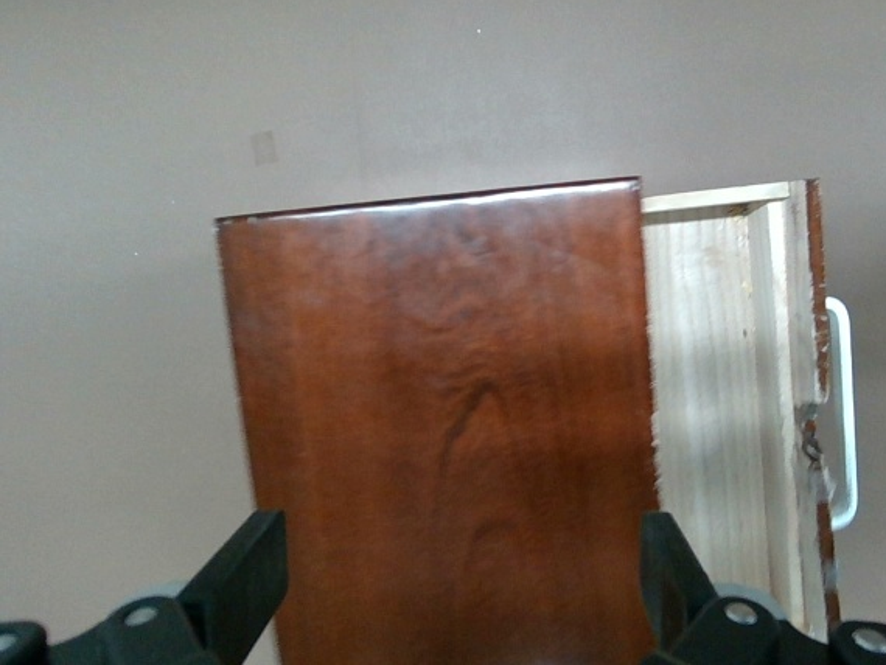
- side offset from the gripper to the box at 445,400: Left: 2.5 cm.
- gripper advance needed to reach the drawer at 723,384: 27.9 cm.
- end effector to the box at 445,400 axial: 20.2 cm.
